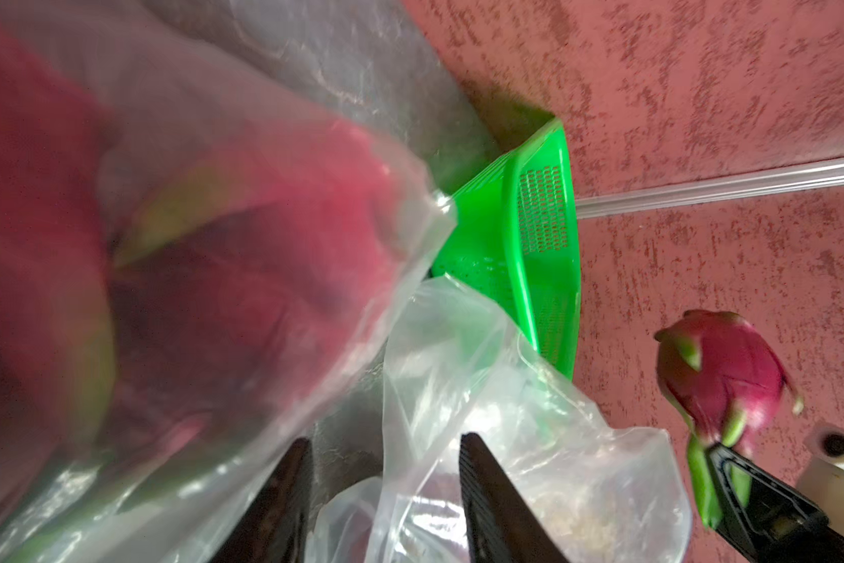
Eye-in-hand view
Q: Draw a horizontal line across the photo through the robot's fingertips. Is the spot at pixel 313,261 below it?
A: No.
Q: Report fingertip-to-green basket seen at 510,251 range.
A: 180 mm.
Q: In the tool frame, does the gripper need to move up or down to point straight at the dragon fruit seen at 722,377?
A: Down.
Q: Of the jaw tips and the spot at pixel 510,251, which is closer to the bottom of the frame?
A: The jaw tips.
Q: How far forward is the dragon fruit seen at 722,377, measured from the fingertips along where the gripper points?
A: 172 mm.
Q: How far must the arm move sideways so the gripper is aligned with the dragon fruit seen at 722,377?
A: Right by 311 mm.
